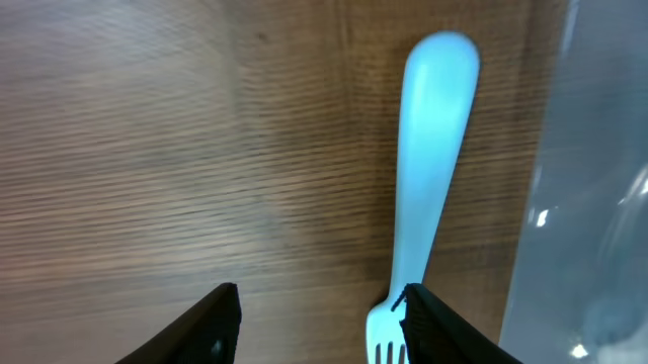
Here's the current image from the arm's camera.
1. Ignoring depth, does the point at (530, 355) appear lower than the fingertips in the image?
Yes
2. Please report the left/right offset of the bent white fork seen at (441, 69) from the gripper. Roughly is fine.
Right by 36 mm
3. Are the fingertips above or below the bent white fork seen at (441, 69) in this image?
Below
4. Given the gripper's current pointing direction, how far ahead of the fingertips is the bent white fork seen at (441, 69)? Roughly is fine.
31 mm
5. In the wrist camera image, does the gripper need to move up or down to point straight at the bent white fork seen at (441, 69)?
Up
